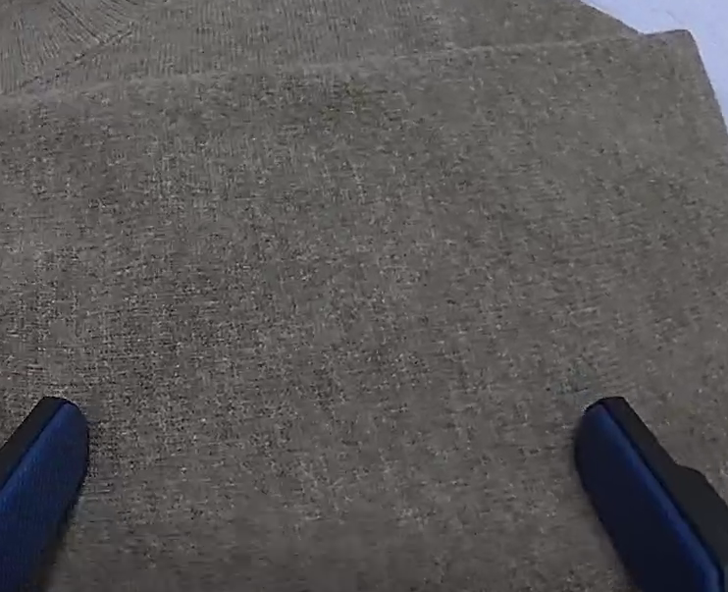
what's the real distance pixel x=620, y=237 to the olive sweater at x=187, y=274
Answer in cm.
9.7

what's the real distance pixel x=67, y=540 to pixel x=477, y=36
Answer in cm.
16.0

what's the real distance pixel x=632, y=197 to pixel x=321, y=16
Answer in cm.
9.8

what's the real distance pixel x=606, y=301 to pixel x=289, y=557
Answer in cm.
8.3

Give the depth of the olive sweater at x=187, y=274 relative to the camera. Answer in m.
0.117

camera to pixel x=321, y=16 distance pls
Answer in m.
0.158

